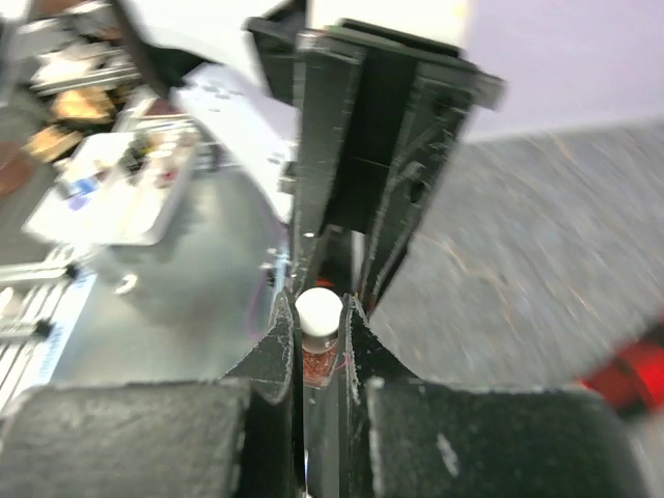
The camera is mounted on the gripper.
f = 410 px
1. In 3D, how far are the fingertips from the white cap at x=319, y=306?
2.0 cm
